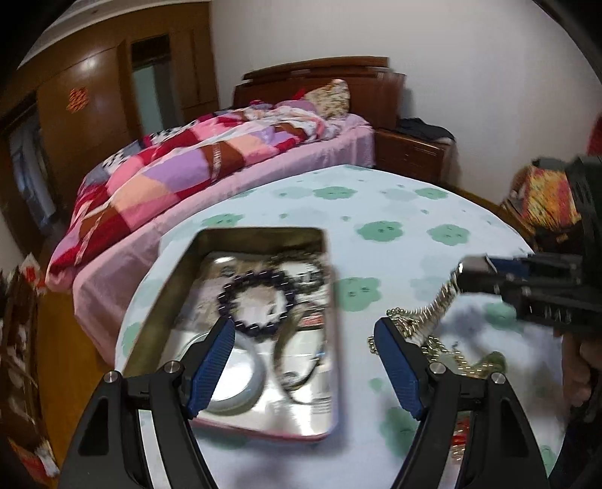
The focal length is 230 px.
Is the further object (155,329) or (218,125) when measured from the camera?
(218,125)

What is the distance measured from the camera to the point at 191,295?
0.747 ft

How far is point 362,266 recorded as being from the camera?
0.256 metres

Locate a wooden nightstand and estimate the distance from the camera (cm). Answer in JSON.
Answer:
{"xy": [410, 150], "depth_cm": 129.6}

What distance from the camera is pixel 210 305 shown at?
8.61 inches

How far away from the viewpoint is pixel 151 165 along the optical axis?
750 mm

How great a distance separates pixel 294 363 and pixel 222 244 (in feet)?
0.534

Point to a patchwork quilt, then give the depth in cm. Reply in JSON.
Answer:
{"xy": [181, 165], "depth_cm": 73.8}

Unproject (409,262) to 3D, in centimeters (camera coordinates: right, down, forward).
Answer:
(12.5, 0.4, 25.3)

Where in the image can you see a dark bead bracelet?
(258, 301)

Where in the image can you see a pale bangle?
(241, 380)

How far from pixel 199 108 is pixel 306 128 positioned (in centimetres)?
243.5

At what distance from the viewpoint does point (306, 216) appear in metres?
0.332

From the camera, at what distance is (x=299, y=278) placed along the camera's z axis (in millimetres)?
244

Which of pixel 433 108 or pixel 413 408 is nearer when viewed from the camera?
pixel 413 408

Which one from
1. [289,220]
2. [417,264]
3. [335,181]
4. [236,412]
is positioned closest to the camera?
[236,412]

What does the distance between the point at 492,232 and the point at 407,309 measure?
0.740 feet

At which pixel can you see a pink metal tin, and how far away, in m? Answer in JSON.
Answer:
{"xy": [326, 301], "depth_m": 0.205}

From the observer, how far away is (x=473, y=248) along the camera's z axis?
0.846ft

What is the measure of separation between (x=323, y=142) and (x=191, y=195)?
2.635 feet

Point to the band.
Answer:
[437, 305]

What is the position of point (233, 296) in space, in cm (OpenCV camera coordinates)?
(-7.1, 3.8, 22.7)

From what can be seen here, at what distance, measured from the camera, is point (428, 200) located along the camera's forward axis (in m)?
0.348
